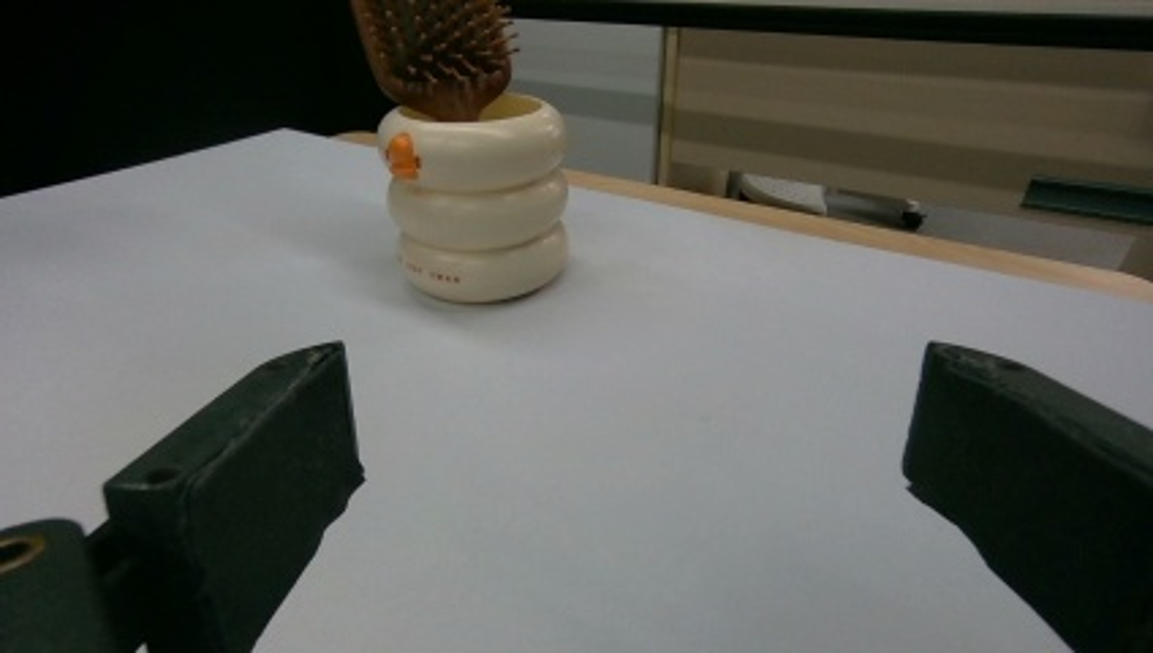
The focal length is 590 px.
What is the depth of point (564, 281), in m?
0.363
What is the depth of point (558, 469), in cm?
23.0
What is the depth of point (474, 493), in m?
0.219
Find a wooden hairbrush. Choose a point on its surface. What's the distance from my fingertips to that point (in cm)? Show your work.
Where the fingertips would meet: at (622, 360), depth ≈ 11.2 cm
Wooden hairbrush: at (433, 42), depth ≈ 31.5 cm
Ahead = object depth - fingertip depth = 31.5 - 11.2 = 20.3 cm
Right of the fingertips ≈ -8.5 cm
Down from the fingertips ≈ -15.8 cm
Straight-line distance = √(ahead² + right² + down²) = √(20.3² + (-8.5)² + (-15.8)²) = 27.1 cm
